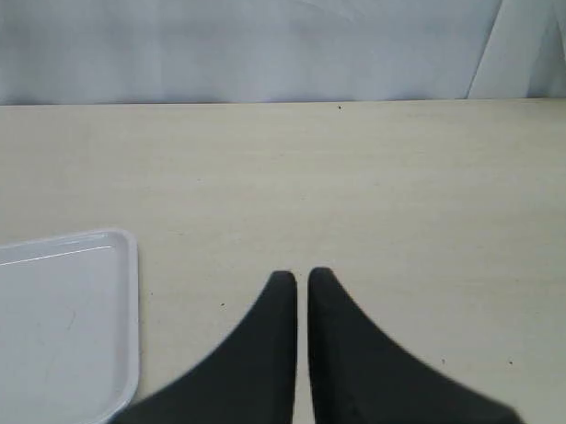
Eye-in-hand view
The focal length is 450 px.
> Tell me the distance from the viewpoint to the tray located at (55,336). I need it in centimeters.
about 33.7 cm
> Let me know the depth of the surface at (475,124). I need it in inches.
about 25.4 in
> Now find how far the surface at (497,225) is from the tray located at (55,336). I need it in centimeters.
about 40.2 cm
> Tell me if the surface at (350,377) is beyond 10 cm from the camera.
nope
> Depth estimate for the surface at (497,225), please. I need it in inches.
about 17.8 in
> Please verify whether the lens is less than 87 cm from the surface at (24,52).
yep
